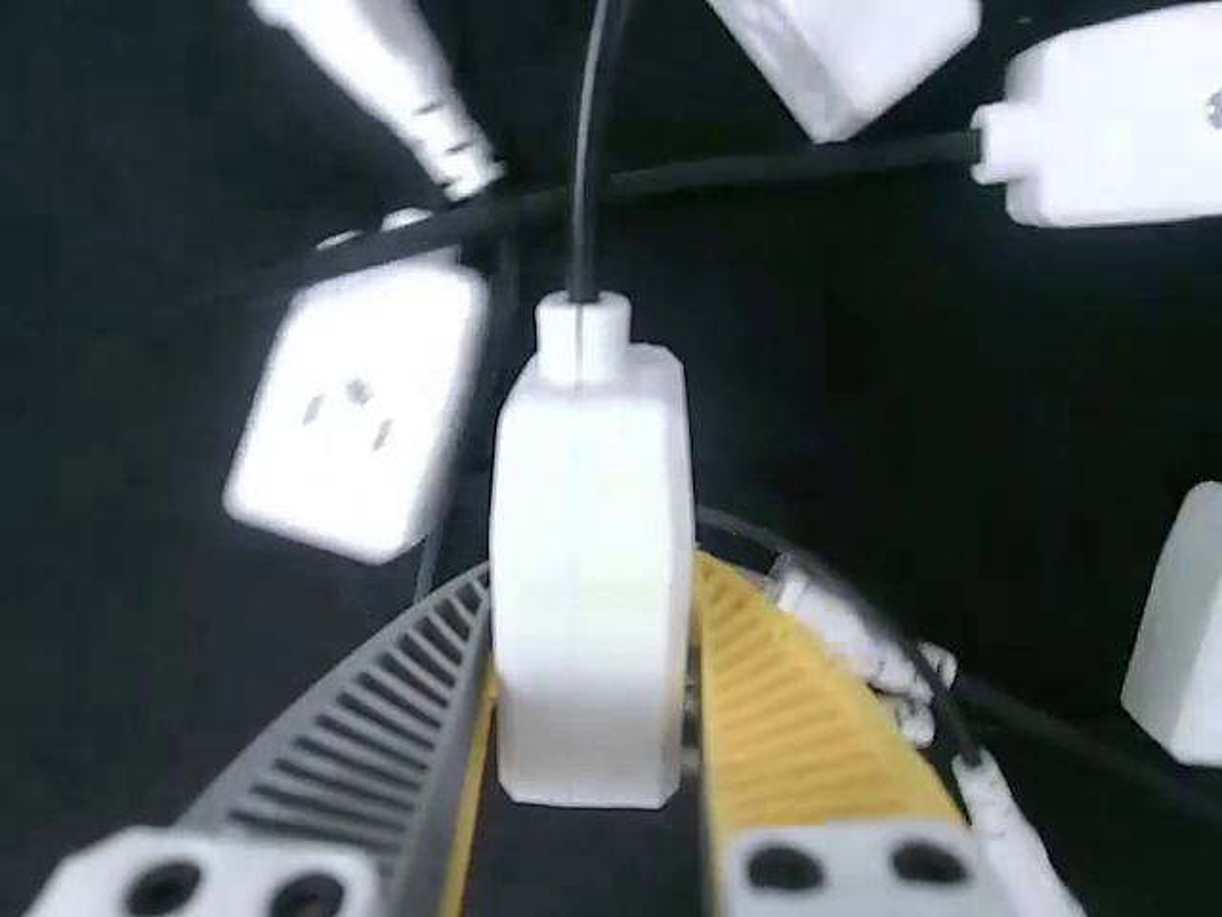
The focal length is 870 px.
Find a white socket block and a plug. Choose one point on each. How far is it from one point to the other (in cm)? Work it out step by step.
White socket block: pixel (592, 539), depth ≈ 10.5 cm
Plug: pixel (340, 463), depth ≈ 13.7 cm
Gap across the image ≈ 4.1 cm
Depth gap = 13.7 − 10.5 = 3.2 cm
Distance = √(gap across the image² + depth gap²) = √(4.1² + 3.2²) = 5.2 cm
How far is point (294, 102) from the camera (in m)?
0.15
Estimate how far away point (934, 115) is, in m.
0.14
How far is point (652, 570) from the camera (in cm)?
10.5
